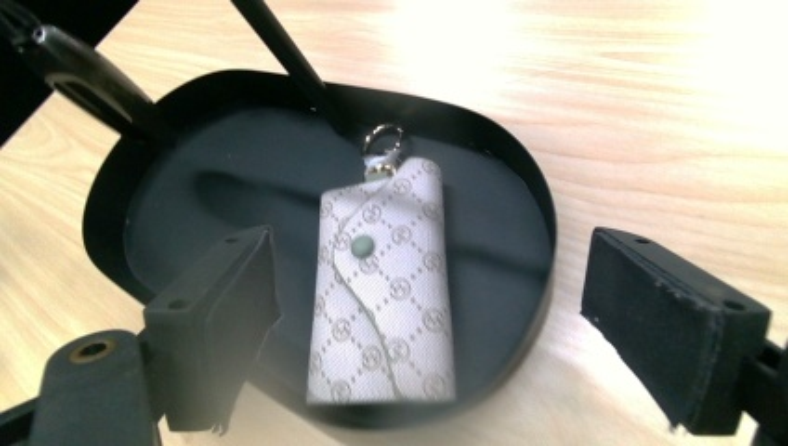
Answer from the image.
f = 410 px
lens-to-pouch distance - 0.17 m.
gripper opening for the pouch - 0.06 m.
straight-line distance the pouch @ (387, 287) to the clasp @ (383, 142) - 0.10 m.
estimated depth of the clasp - 0.23 m.
